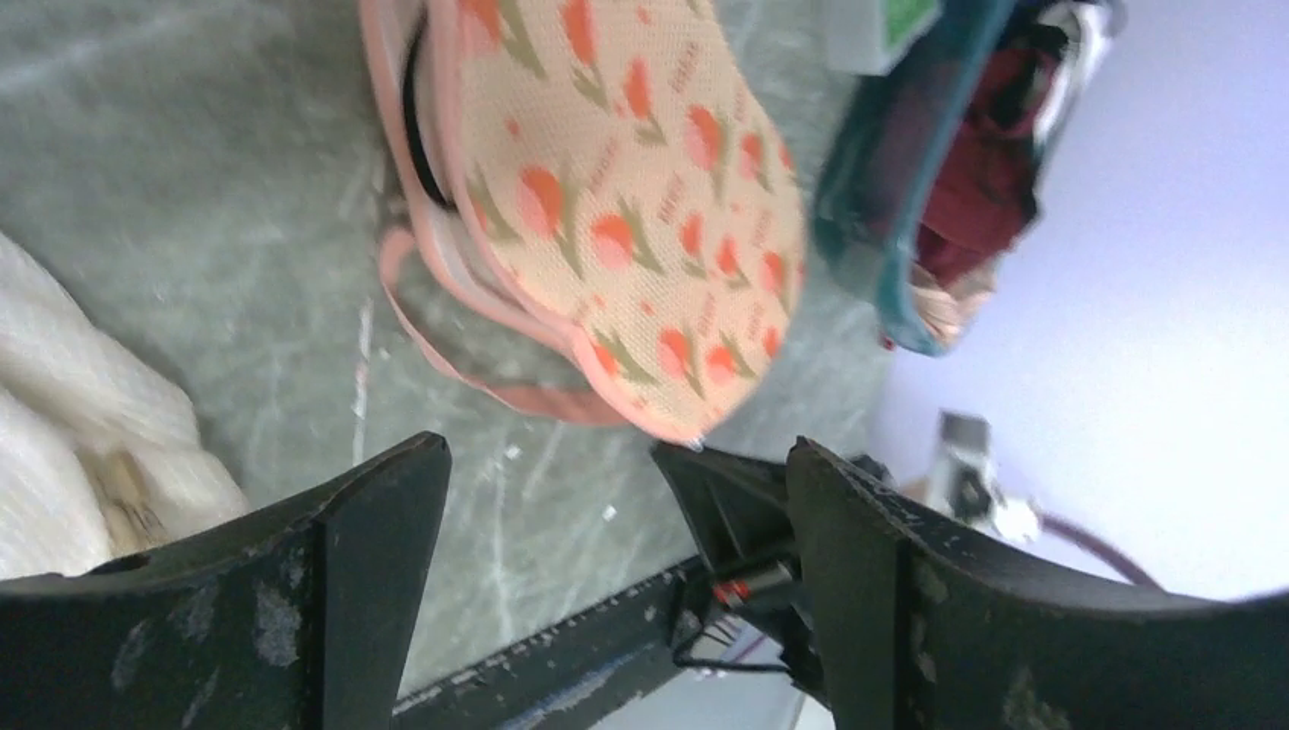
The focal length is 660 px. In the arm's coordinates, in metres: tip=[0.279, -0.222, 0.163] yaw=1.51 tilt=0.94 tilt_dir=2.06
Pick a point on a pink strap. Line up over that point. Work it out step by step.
Pink strap: pixel (575, 406)
Spot straight below the gripper: (314, 294)
Offset right in the picture ≈ 0.123 m
Offset up in the picture ≈ -0.097 m
Picture right, in the arm's axes = (cos(yaw), sin(yaw)) = (cos(1.51), sin(1.51)) = (0.061, 0.998)
Picture up, in the arm's axes = (-sin(yaw), cos(yaw)) = (-0.998, 0.061)
Move = offset right × picture right + offset up × picture up = 0.123 × (0.061, 0.998) + (-0.097) × (-0.998, 0.061) = (0.104, 0.117) m
Goal = tip + move = (0.279, -0.222) + (0.104, 0.117) = (0.383, -0.105) m
Distance to move = √(0.104² + 0.117²) = 0.157 m
Already lined up (within 0.02 m)? 0.157 ≥ 0.02, so no
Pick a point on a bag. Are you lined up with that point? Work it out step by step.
Bag: pixel (593, 160)
Spot straight below the gripper: (314, 294)
Offset right in the picture ≈ 0.086 m
Offset up in the picture ≈ 0.044 m
Picture right, in the arm's axes = (cos(yaw), sin(yaw)) = (cos(1.51), sin(1.51)) = (0.061, 0.998)
Picture up, in the arm's axes = (-sin(yaw), cos(yaw)) = (-0.998, 0.061)
Move = offset right × picture right + offset up × picture up = 0.086 × (0.061, 0.998) + 0.044 × (-0.998, 0.061) = (-0.039, 0.089) m
Goal = tip + move = (0.279, -0.222) + (-0.039, 0.089) = (0.240, -0.133) m
Distance to move = √((-0.039)² + 0.089²) = 0.097 m
Lined up (within 0.02 m)? 0.097 ≥ 0.02, so no
